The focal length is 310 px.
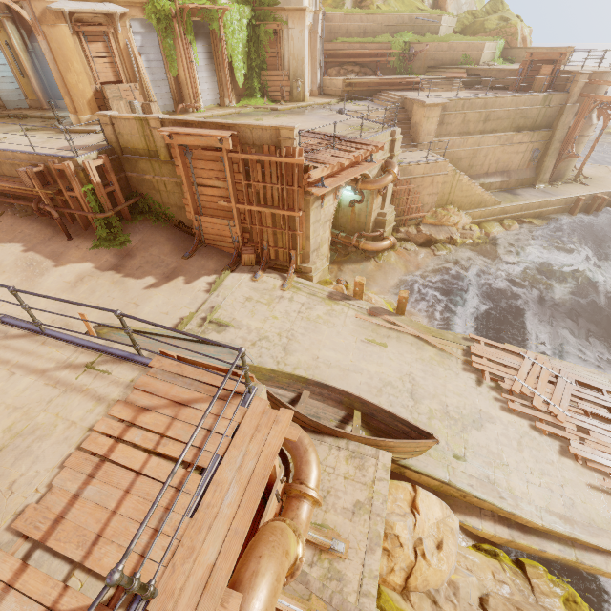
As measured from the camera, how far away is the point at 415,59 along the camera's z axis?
23.0 meters

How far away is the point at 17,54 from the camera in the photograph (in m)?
16.4

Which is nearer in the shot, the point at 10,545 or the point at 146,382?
the point at 10,545

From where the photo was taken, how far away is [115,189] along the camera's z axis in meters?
12.5

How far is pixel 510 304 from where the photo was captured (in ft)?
53.5

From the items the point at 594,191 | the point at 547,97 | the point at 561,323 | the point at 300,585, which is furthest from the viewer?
the point at 594,191

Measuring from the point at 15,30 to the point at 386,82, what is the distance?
2163 cm

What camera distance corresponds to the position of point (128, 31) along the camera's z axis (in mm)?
14594

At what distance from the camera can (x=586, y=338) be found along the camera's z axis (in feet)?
48.5

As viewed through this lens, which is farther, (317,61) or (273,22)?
(317,61)

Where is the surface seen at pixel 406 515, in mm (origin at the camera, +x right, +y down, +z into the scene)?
(2252, 4686, 6832)

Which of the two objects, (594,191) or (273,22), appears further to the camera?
(594,191)

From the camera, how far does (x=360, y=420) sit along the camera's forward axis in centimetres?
845

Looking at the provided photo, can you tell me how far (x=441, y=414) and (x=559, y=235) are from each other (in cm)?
2157

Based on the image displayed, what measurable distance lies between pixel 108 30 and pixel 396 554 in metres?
22.1

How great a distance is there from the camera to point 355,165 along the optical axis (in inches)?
498

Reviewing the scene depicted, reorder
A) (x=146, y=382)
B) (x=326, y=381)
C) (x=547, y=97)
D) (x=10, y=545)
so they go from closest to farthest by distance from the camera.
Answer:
(x=10, y=545) < (x=146, y=382) < (x=326, y=381) < (x=547, y=97)

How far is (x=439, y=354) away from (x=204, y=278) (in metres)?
9.52

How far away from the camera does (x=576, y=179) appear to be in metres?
24.0

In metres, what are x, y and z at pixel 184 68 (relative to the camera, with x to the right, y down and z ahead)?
(-6.37, -12.51, 16.11)

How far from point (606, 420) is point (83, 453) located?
1479 cm

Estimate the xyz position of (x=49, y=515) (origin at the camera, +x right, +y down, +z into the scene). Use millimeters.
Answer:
(-2758, 2255, 3287)

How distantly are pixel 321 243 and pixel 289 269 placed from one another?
6.53 feet
